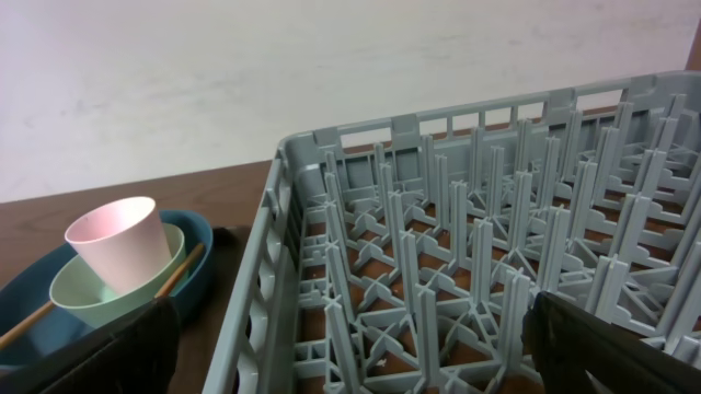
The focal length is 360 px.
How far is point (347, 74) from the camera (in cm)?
56.5
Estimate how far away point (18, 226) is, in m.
0.567
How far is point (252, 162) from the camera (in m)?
0.633
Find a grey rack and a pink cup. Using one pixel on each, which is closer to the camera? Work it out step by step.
Grey rack: at (555, 190), depth ≈ 39.6 cm
Pink cup: at (115, 235), depth ≈ 30.3 cm
Comparison: 30.3 < 39.6
Closer to the camera: pink cup
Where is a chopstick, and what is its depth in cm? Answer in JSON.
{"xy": [23, 328], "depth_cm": 28.7}
